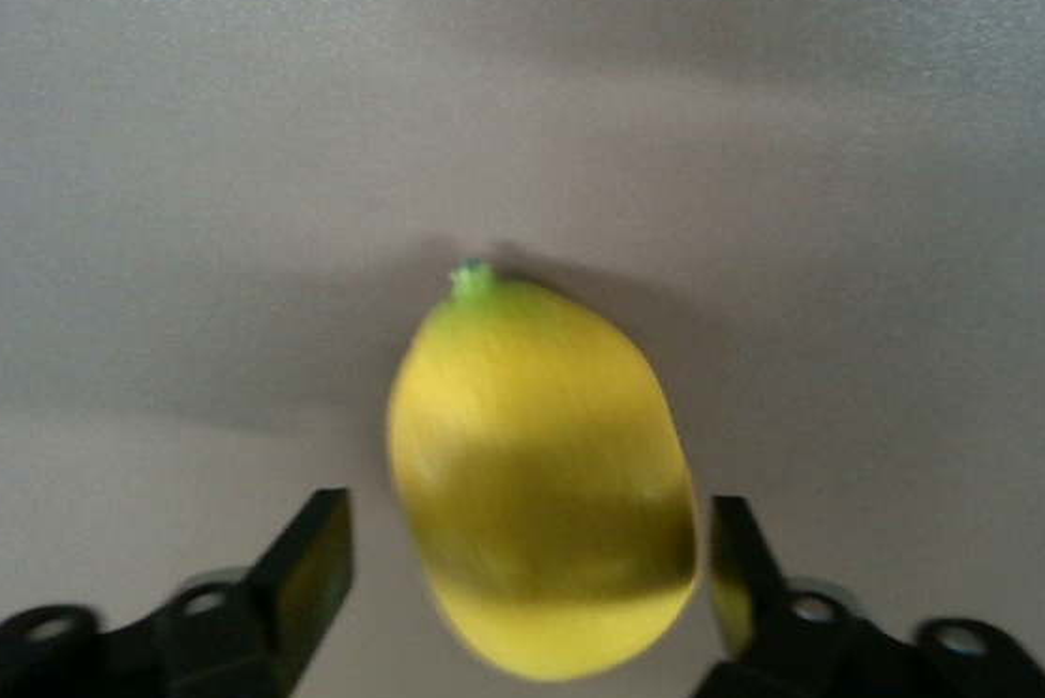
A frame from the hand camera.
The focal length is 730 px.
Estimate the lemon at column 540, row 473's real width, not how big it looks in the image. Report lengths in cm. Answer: 6.0 cm
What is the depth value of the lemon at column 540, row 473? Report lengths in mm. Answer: 141 mm
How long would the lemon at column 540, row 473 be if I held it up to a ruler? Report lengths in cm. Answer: 9.4 cm
